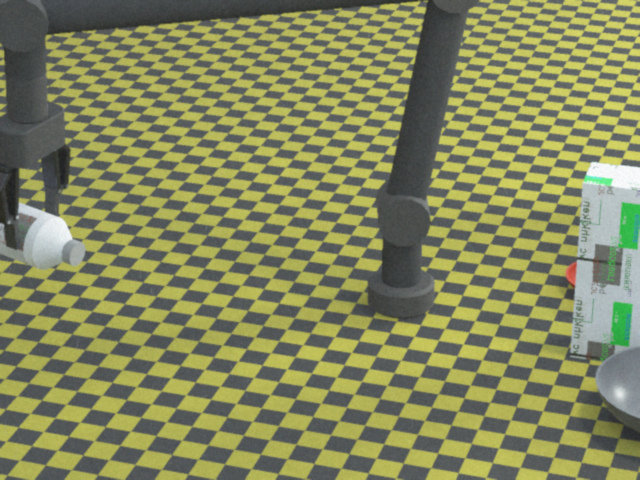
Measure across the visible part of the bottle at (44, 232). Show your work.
Real size ≈ 6.4 cm
Endpoints: (32, 265), (51, 215)
Apparent size = √((51 − 32)² + (265 − 215)²) = 53 px
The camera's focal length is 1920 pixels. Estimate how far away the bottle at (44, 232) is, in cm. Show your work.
Distance = focal length × real size ÷ apparent size = 1920 × 6.4 ÷ 53 = 231.8 cm
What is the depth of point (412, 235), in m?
2.32
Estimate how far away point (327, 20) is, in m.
3.33
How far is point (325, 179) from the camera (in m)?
2.73
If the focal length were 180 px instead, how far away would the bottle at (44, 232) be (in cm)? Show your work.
Distance = focal length × real size ÷ apparent size = 180 × 6.4 ÷ 53 = 21.7 cm
